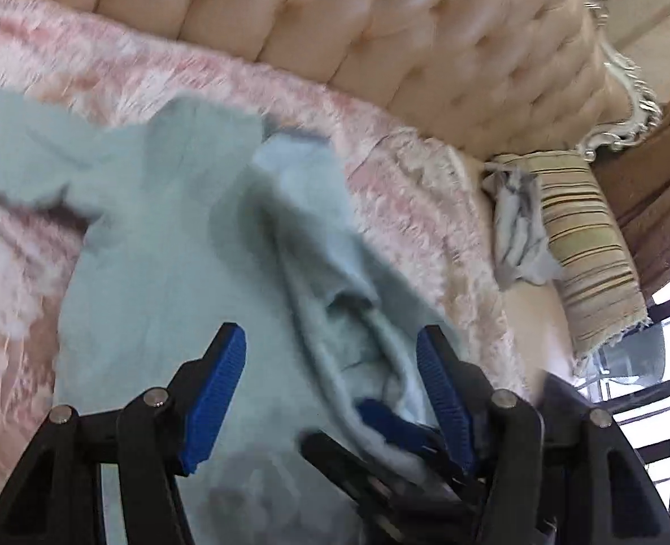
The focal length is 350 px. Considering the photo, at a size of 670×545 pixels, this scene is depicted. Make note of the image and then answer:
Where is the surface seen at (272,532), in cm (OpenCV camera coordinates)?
(-4.2, 18.3, 19.0)

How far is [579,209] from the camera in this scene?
0.719 m

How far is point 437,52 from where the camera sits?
478 millimetres

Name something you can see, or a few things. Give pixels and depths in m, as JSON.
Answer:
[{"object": "light blue-green shirt", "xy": [169, 258], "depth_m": 0.225}, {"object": "striped pillow", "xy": [587, 252], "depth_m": 0.668}, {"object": "tufted peach headboard", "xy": [327, 4], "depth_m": 0.371}, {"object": "crumpled grey garment", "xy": [519, 230], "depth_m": 0.582}]

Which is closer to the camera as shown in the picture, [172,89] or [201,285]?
[201,285]

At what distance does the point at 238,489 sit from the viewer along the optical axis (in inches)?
7.53

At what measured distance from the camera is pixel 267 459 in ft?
0.689

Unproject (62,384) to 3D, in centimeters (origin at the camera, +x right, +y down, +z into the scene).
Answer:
(-16.3, 7.1, 15.4)

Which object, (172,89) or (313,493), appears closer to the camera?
(313,493)

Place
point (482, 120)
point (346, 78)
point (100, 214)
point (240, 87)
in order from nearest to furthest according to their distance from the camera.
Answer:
1. point (100, 214)
2. point (240, 87)
3. point (346, 78)
4. point (482, 120)

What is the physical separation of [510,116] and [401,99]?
29.5 cm

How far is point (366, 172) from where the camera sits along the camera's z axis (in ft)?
1.407

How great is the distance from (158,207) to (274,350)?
0.138m

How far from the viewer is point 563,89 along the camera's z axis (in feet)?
1.949

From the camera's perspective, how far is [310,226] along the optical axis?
24.4cm

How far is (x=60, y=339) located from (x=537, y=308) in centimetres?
68.8

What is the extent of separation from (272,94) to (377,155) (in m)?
0.169

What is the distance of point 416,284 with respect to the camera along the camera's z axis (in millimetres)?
379
